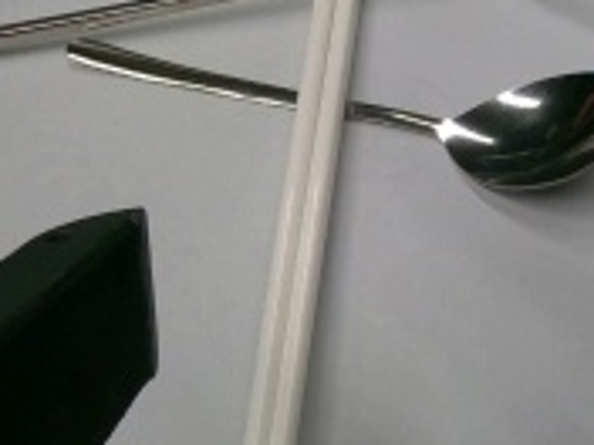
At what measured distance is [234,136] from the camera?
8.31 inches

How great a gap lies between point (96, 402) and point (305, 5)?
0.189m

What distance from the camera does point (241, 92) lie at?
0.221m

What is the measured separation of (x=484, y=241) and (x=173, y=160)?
0.301 ft

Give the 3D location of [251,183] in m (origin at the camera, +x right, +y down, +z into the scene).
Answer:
(-0.011, -0.010, 0.198)

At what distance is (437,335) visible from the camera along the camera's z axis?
155 mm

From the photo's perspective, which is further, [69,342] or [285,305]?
[285,305]

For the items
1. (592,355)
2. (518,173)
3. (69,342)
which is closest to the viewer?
(69,342)

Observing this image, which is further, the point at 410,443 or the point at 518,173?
the point at 518,173

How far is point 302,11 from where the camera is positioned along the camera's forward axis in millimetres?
242

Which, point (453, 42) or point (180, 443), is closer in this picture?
point (180, 443)

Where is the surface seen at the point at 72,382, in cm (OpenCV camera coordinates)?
(-2.1, 1.5, 7.5)

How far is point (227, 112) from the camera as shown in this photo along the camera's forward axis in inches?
8.59

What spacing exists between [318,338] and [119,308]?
8.6cm

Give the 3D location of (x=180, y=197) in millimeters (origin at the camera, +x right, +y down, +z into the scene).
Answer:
(-30, -7, 201)

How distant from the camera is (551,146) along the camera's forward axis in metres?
0.158

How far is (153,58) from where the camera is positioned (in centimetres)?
24.2

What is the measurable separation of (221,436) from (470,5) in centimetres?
14.6

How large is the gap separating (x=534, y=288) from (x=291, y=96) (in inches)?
3.74

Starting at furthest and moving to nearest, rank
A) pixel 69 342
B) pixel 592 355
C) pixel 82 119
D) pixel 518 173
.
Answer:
1. pixel 82 119
2. pixel 518 173
3. pixel 592 355
4. pixel 69 342

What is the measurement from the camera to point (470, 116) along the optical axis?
180 mm

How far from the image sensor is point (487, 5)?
21.8 cm
